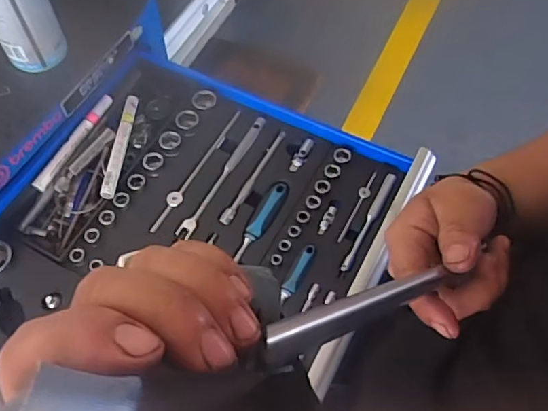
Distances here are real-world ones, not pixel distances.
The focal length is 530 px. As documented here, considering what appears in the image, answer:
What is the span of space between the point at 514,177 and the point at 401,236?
4.60 inches

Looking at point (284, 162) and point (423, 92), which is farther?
point (423, 92)

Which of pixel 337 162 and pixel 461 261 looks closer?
pixel 461 261

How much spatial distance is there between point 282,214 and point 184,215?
0.109 m

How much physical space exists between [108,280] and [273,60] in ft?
6.118

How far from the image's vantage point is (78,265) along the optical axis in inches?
21.73

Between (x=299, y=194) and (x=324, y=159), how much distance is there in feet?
0.193

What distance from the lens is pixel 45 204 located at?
59.3 cm

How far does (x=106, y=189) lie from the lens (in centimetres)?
57.9

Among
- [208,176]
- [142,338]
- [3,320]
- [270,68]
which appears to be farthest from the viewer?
[270,68]

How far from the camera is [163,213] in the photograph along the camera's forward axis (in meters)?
0.589

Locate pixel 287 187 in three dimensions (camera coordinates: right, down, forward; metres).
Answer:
(0.016, -0.021, 0.608)

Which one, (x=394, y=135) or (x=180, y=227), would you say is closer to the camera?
(x=180, y=227)

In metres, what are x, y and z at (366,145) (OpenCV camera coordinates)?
(0.107, -0.070, 0.616)

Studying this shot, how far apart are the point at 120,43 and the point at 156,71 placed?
0.179ft

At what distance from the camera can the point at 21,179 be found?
0.571 metres

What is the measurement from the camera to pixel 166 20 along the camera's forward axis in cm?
218.7

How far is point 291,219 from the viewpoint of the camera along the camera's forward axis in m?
0.573

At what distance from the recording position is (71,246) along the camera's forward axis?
56.2cm

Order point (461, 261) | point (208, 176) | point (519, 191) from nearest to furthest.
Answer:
point (461, 261)
point (519, 191)
point (208, 176)

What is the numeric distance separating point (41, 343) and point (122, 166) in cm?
48.9

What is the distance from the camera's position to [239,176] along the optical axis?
0.614 m

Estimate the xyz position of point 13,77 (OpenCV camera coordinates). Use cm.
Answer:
(-28.5, -14.1, 57.5)
